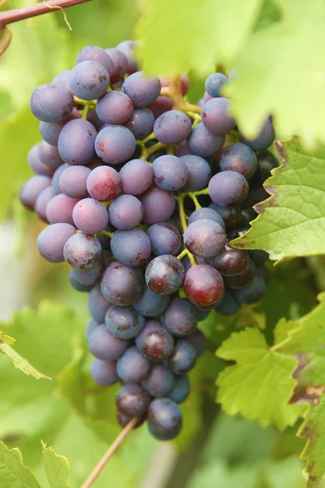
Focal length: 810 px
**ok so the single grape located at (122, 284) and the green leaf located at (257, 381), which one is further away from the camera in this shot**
The green leaf is further away.

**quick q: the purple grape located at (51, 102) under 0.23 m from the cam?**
no

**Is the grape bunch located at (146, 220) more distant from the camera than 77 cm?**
no

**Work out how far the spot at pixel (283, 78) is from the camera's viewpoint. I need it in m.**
Looks like 0.276 m.

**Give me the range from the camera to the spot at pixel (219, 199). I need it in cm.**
Estimated at 33.5 cm.

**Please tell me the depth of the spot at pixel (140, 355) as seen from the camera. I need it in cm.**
Looks like 36.2 cm.

